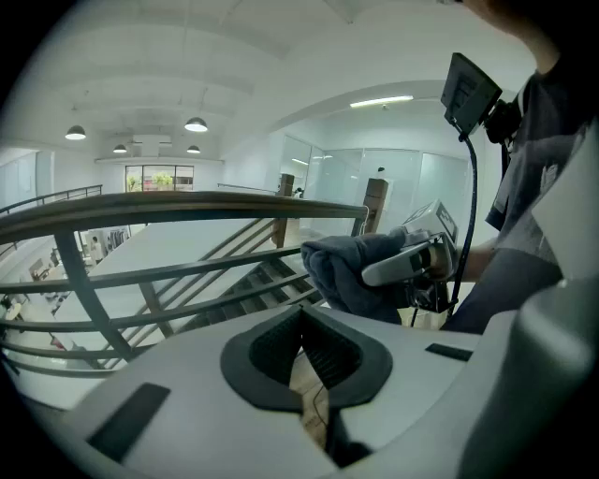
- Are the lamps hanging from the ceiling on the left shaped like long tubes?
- No, they're dome-shaped.
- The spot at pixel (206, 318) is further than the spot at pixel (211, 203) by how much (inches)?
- about 47.3 inches
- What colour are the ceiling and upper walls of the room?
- The ceiling and upper walls are white.
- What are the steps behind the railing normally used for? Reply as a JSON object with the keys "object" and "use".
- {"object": "stairs", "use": "walking up or down between floors"}
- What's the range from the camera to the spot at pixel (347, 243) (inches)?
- about 5.9 inches
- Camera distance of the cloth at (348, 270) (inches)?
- about 5.6 inches
